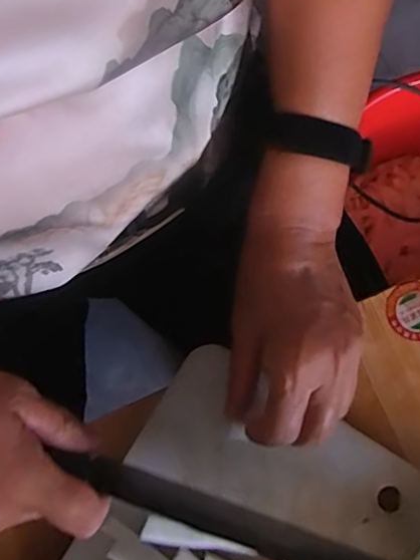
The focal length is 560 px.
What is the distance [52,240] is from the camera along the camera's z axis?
0.302 m

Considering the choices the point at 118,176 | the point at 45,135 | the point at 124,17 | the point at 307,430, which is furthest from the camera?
the point at 307,430

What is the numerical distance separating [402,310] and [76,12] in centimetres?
29.2

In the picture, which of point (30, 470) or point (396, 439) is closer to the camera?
point (30, 470)

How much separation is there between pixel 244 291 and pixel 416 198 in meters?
0.529

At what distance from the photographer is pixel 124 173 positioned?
281mm

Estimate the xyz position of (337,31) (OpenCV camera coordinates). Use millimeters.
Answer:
(67, -131, 282)

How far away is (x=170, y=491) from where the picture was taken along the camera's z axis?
0.361 meters

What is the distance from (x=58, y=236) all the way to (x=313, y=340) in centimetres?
14.5

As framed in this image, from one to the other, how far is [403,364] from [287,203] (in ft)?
0.504

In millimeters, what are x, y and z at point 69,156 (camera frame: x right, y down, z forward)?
(-62, -56, 253)

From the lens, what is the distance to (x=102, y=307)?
1.575 feet

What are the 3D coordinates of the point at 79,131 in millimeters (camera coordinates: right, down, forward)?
(-57, -66, 248)

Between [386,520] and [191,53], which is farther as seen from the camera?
[386,520]

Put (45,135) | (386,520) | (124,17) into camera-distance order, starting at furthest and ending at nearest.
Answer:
(386,520), (45,135), (124,17)

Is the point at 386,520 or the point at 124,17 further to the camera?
the point at 386,520

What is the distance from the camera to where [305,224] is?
316mm

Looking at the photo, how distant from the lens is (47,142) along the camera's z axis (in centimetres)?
24.2

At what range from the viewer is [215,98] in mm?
309

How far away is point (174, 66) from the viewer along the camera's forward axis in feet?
0.896

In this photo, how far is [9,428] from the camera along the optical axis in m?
0.291

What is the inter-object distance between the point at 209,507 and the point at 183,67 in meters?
0.256

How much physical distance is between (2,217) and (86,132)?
55mm
